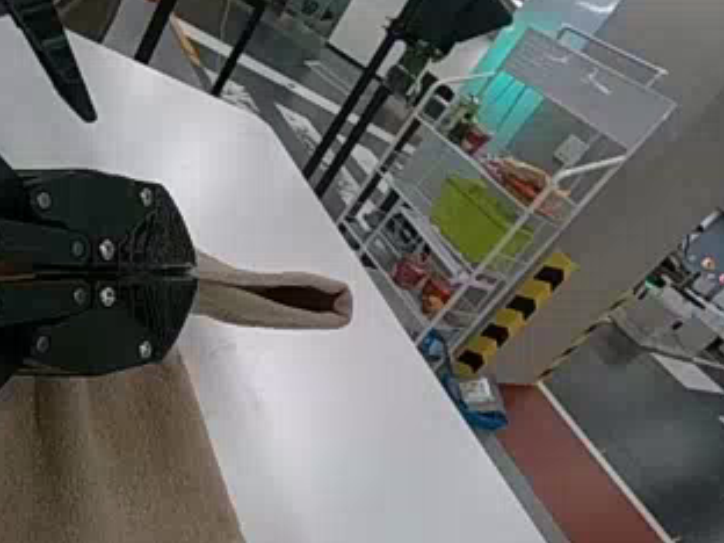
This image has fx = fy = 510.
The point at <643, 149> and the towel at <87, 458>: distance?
2.31 metres or so.

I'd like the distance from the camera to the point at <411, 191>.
Its depth is about 2.17 metres.

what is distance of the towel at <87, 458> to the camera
0.29 metres, roughly.

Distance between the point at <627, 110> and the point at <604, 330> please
Roughly 4.55 metres in a straight line.

